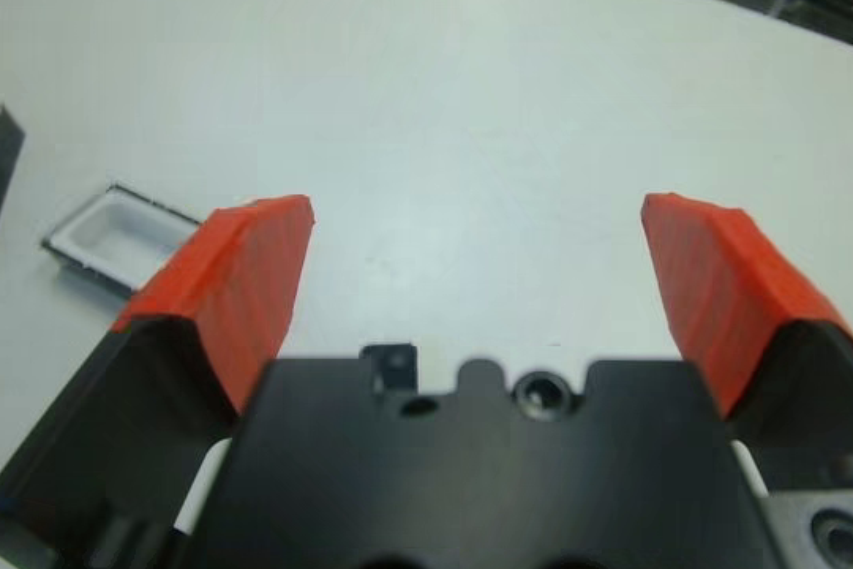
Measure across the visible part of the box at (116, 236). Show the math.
True size ~ 4.8 cm
Opposite edges: (83, 272), (152, 200)
Size in pixels = sqrt((152 - 83)**2 + (272 - 200)**2) = 100 px
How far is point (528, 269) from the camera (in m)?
0.28
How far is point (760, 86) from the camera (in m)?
0.43
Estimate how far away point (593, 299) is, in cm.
27.4
